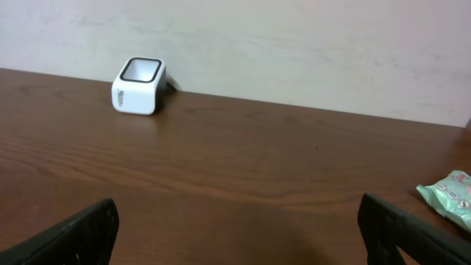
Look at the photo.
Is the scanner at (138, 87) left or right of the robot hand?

left

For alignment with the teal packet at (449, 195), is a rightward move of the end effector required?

yes

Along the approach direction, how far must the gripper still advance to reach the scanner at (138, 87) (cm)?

38.9 cm

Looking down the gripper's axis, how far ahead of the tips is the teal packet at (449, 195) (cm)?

18.4 cm

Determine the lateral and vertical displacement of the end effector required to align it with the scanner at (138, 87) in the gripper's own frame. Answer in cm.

left 18.9 cm and down 4.4 cm

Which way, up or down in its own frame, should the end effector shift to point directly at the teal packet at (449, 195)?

down

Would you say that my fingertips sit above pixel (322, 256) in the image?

yes

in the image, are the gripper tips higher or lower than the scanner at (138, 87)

lower

